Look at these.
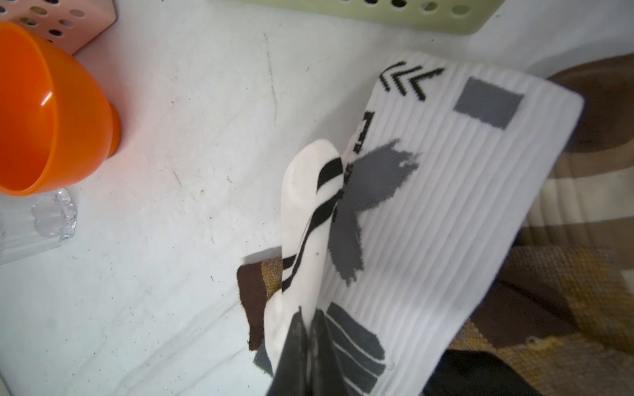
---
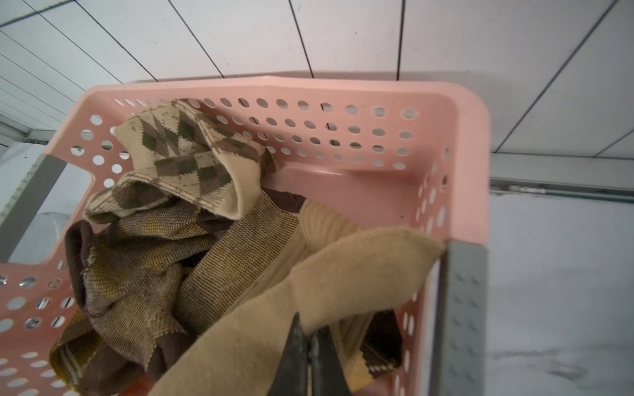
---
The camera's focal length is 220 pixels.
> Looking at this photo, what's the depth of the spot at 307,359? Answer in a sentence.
The range from the camera to the spot at 307,359 is 7.2 cm.
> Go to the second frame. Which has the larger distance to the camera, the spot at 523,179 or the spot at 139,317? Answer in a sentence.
Comparing how far the spot at 523,179 and the spot at 139,317 are from the camera, the farther is the spot at 523,179.
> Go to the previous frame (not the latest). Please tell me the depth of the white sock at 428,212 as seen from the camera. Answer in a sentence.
The z-distance from the camera to the white sock at 428,212 is 10.1 cm.
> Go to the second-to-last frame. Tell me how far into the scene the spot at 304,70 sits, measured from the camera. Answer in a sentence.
The camera is separated from the spot at 304,70 by 15.3 cm.
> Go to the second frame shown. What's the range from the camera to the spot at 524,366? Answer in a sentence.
The spot at 524,366 sits 11.9 cm from the camera.
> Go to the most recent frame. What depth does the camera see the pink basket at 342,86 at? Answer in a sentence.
The z-distance from the camera to the pink basket at 342,86 is 11.4 cm.
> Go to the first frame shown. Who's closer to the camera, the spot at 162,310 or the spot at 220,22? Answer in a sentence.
Of the spot at 162,310 and the spot at 220,22, the shallower in depth is the spot at 220,22.
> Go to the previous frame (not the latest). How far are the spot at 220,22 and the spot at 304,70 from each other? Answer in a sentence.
The vector from the spot at 220,22 to the spot at 304,70 has a length of 7.8 cm.
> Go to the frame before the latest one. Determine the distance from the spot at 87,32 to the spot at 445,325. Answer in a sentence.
The estimated distance from the spot at 445,325 to the spot at 87,32 is 32.5 cm.
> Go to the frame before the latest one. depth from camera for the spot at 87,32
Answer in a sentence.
The distance from the camera to the spot at 87,32 is 18.8 cm.
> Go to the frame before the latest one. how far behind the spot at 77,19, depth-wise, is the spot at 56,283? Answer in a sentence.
Relative to the camera, the spot at 56,283 is deeper than the spot at 77,19 by 7.9 cm.
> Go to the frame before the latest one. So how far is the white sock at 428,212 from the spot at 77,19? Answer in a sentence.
The direct distance between the white sock at 428,212 and the spot at 77,19 works out to 28.5 cm.
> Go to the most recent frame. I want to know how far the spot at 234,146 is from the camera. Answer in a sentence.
The image puts the spot at 234,146 at a depth of 14.5 cm.
